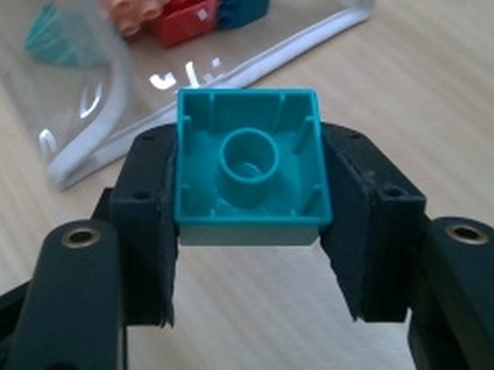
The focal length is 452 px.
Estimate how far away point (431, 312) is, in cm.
6.8
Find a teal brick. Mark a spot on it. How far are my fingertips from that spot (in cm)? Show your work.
Where the fingertips would meet: pixel (246, 154), depth: about 11.2 cm
Teal brick: pixel (249, 166), depth: about 10.3 cm
Ahead = object depth - fingertip depth = 10.3 - 11.2 = -0.9 cm
Right of the fingertips: about 0.0 cm
Down from the fingertips: about 0.2 cm
Distance = sqrt(ahead^2 + right^2 + down^2) = sqrt((-0.9)^2 + 0.0^2 + 0.2^2) = 0.9 cm
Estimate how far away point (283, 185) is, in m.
0.10
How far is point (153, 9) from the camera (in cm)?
20.7
